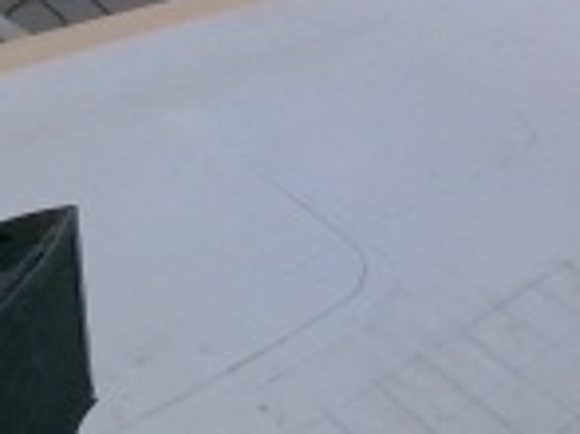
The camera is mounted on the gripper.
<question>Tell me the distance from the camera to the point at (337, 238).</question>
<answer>12.9in</answer>
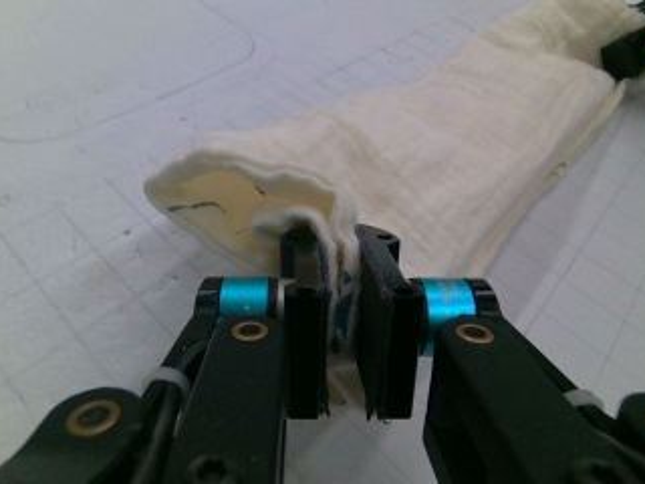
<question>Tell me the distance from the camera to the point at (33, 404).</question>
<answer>4.3in</answer>
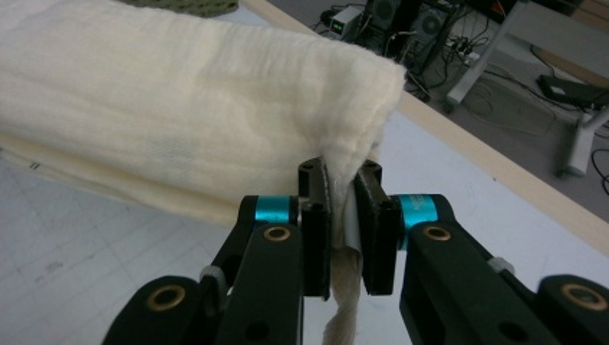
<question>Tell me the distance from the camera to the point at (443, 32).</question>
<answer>58.5in</answer>
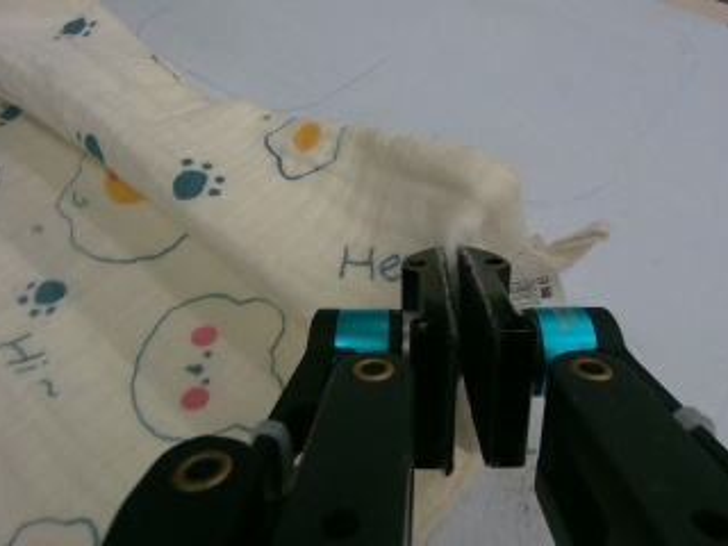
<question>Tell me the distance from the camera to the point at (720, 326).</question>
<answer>6.4in</answer>
